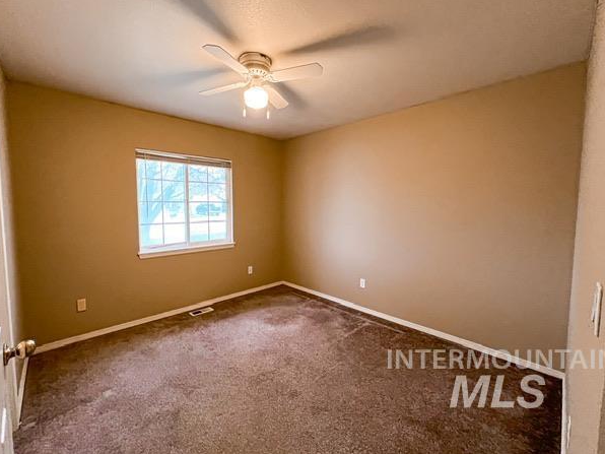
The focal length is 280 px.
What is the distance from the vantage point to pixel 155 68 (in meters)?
2.05

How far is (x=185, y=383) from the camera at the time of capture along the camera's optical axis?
207 cm

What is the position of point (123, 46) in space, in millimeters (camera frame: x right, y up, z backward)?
(-1172, 1180, -1754)

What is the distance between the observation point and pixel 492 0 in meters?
1.40

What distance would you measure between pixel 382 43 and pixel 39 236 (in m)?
3.19

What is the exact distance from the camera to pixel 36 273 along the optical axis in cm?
241

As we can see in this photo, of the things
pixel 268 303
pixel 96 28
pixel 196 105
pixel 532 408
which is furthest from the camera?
pixel 268 303

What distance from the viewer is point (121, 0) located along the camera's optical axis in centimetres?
137

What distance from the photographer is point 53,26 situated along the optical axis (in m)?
1.56

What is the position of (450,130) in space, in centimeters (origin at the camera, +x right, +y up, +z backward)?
(141, 92, -266)

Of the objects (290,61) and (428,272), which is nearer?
(290,61)

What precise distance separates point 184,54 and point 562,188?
115 inches

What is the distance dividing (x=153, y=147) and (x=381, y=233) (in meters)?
2.77

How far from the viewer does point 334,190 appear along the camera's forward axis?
3709 mm

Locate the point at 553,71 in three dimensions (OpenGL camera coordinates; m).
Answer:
(1.88, 1.16, -2.09)

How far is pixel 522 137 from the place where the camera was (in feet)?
7.40

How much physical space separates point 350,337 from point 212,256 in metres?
2.02

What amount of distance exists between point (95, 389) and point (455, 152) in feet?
11.6

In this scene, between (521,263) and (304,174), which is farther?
(304,174)

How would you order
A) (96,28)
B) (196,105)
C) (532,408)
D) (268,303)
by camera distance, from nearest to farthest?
(96,28), (532,408), (196,105), (268,303)

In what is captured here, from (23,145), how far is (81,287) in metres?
1.36

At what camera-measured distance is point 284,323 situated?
3.11m
